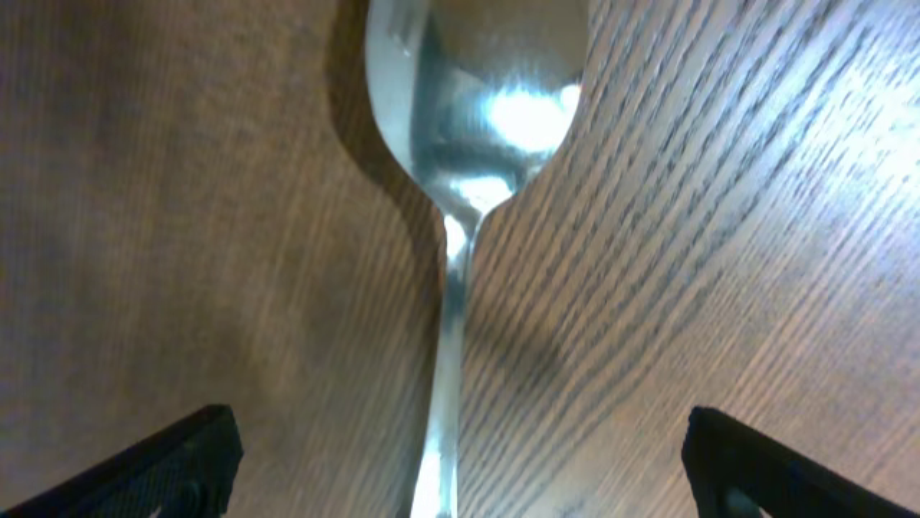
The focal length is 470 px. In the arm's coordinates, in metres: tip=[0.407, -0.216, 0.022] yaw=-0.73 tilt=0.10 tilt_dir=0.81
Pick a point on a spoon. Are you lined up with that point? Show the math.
Spoon: pixel (475, 64)
Spot straight below the gripper: (455, 359)
Error right in the image ≈ 0.003 m
Error up in the image ≈ 0.070 m
Image right, in the arm's axes = (cos(yaw), sin(yaw)) = (cos(-0.73), sin(-0.73)) = (0.745, -0.667)
Image up, in the arm's axes = (-sin(yaw), cos(yaw)) = (0.667, 0.745)
Move = error right × image right + error up × image up = 0.003 × (0.745, -0.667) + 0.070 × (0.667, 0.745) = (0.049, 0.050) m
Goal = tip + move = (0.407, -0.216) + (0.049, 0.050) = (0.456, -0.166) m
Distance to move = √(0.049² + 0.050²) = 0.070 m
Lined up (within 0.02 m)? 0.070 ≥ 0.02, so no
